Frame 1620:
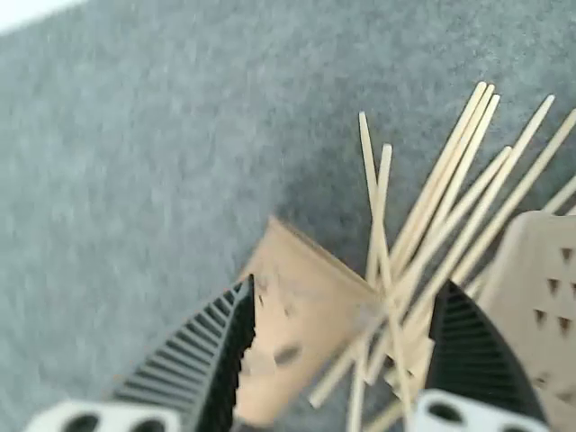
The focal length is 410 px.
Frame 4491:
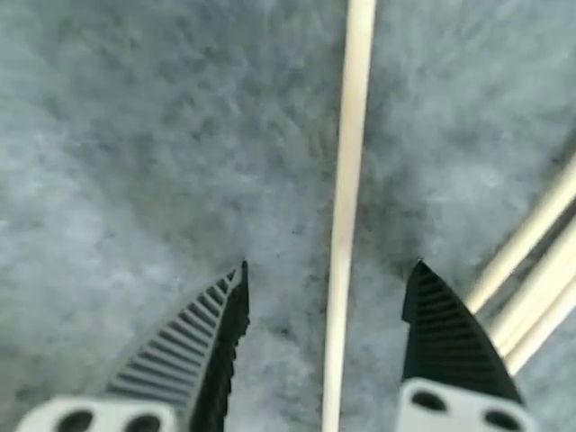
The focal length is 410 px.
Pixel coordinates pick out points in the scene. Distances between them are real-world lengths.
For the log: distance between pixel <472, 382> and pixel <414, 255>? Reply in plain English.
About 4.3 cm apart.

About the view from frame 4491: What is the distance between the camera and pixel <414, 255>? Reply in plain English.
11.9 cm, roughly.

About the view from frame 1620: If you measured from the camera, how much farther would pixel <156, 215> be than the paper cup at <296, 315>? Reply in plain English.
The gap is 6.4 cm.

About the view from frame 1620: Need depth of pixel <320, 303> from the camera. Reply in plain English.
Somewhere near 17.4 cm.

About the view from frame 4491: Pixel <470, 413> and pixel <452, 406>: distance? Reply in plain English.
That's roughly 0.3 cm.

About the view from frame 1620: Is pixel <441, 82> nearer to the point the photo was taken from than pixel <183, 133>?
yes

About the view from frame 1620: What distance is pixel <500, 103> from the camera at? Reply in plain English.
Around 20.5 cm.

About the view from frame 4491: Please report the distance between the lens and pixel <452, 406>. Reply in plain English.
About 7.1 cm from the camera.

